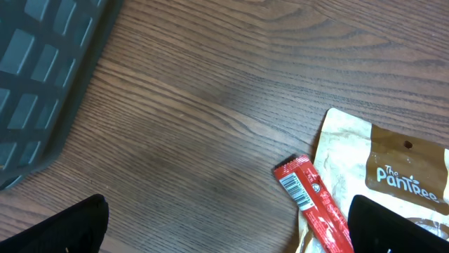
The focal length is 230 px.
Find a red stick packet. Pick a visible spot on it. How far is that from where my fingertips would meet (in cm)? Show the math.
Where the fingertips would meet: at (223, 208), depth ≈ 9.5 cm
Red stick packet: at (297, 175), depth ≈ 20.6 cm
Ahead = object depth - fingertip depth = 20.6 - 9.5 = 11.1 cm
Right of the fingertips ≈ 6.6 cm
Down from the fingertips ≈ 1.0 cm
Straight-line distance = √(ahead² + right² + down²) = √(11.1² + 6.6² + 1.0²) = 13.0 cm
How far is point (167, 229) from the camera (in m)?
0.220
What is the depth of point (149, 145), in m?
0.225
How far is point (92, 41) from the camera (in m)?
0.207
